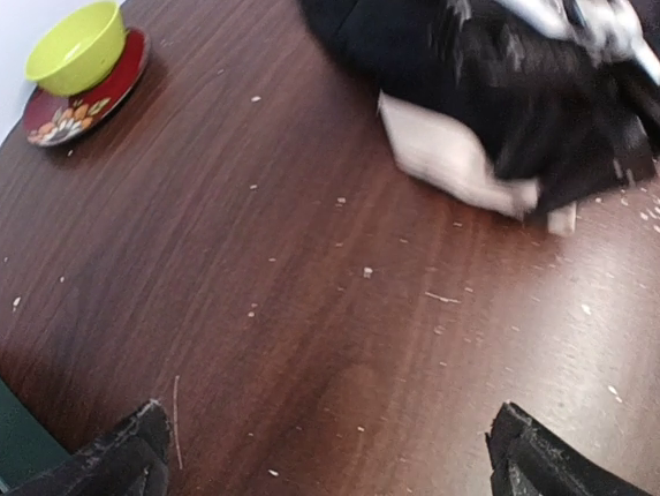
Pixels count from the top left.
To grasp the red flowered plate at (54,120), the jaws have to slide left.
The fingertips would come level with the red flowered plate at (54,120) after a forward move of 10.2 in.
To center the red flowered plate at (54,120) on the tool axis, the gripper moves 10.5 in to the left and 2.3 in up.
